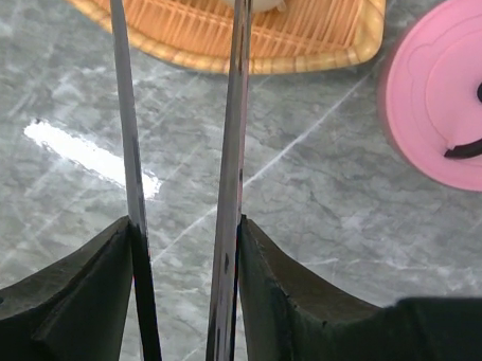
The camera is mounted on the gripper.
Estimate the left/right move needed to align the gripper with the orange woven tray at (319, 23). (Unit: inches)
3.0 in right
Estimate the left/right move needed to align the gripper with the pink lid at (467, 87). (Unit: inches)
6.6 in right
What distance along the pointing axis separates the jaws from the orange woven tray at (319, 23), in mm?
around 149 mm
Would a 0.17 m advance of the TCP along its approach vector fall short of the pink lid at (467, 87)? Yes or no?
no
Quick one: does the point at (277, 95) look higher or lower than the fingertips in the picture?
higher
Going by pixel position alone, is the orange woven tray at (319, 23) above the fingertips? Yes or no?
yes
